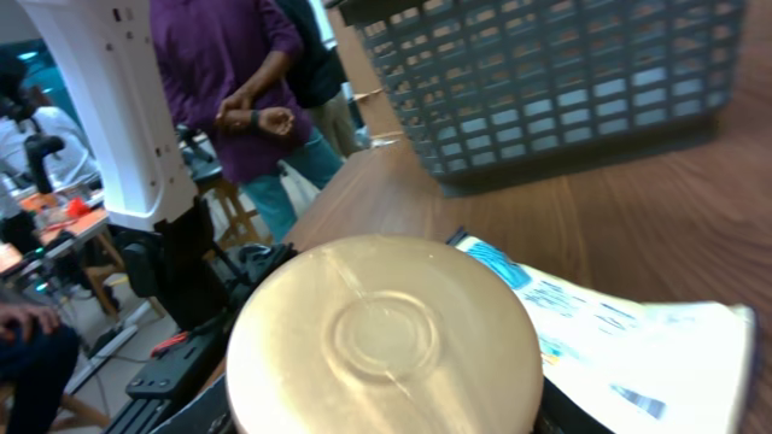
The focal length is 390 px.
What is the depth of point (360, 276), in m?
0.076
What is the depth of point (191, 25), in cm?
138.9
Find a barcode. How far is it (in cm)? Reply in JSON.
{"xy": [653, 405], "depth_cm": 18.9}
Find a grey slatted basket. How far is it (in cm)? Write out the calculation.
Pixel: (524, 78)
Opposite edges: (389, 93), (730, 93)
Size in the image = 730 - 389 = 341 px
True size: about 35.6 cm
Depth = focal length * true size / size in the image = 390 * 35.6 / 341 = 40.7 cm
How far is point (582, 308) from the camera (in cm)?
27.6
